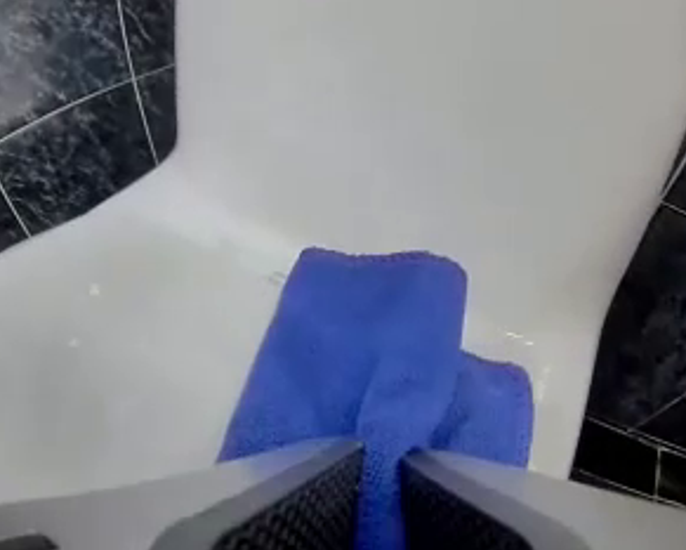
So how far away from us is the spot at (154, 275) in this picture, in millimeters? 223 millimeters
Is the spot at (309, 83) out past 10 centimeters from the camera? Yep
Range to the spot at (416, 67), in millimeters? 153 millimeters
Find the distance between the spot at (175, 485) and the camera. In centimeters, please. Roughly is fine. 8 centimeters
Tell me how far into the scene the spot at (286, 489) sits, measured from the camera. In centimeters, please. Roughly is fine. 8 centimeters
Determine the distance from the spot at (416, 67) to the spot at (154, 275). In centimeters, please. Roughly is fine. 20 centimeters
